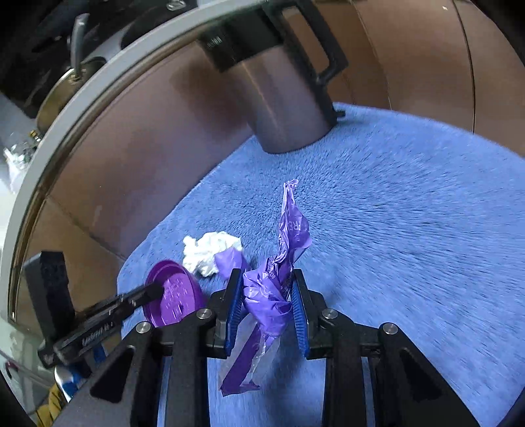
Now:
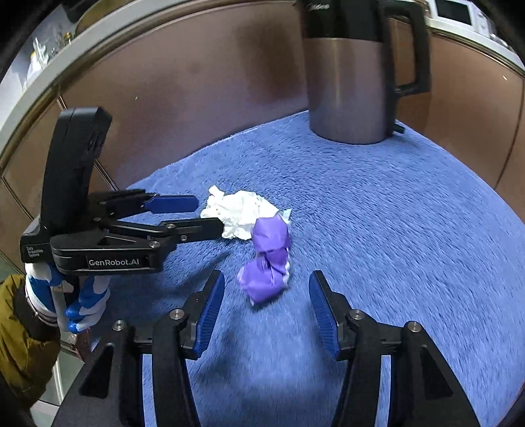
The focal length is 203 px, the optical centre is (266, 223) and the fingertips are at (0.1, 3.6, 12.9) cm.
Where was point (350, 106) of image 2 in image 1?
[284, 115]
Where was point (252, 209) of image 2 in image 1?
[218, 245]
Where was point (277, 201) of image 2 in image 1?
[241, 230]
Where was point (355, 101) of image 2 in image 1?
[286, 108]
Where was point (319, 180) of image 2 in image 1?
[272, 198]
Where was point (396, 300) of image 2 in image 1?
[357, 288]
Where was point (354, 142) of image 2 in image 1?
[301, 146]
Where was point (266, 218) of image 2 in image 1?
[220, 254]
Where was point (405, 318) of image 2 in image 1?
[369, 303]
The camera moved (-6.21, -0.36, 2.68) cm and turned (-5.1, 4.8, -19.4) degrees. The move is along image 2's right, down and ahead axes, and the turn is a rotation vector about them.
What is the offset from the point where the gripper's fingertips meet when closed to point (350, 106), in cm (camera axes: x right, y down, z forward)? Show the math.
Same point in image 1: (284, 115)
Lens distortion: too large to triangulate
Estimated depth ≈ 23.5 cm
Right of the camera ≈ 11.8 cm
Down from the camera ≈ -16.5 cm
Offset = (right, down, depth) - fingertips = (11.8, -16.5, 23.5) - (0.1, 3.6, 12.9) = (11.7, -20.1, 10.6) cm
Is that point where the fingertips would close? no
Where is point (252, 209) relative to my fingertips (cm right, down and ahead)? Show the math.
Same point in image 1: (218, 245)
Lens distortion: small
With the camera's turn undone = (218, 245) rotated by (5.1, -4.8, 19.4) degrees = (198, 207)
Disparity in x = 198 - 252 = -54 px
Pixels from centre = 198 - 266 = -68 px
Depth = (focal length × move right - pixels from centre × move ahead) / disparity = (203 × (-6.21) - (-68) × 2.68) / (-54) = (-1260.63 - (-182.24)) / (-54) = -1078.39 / (-54) = 20.0 cm
Right of the camera = (x - centre x) × depth / focal length = (252 - 266) × 20.0 / 203 = -1.4 cm
Down from the camera = (y - centre y) × depth / focal length = (209 - 223) × 20.0 / 203 = -1.4 cm
Offset = (right, down, depth) - fingertips = (-1.4, -1.4, 20.0) - (0.1, 3.6, 12.9) = (-1.5, -5.0, 7.1) cm
Is that point where the fingertips would close? no
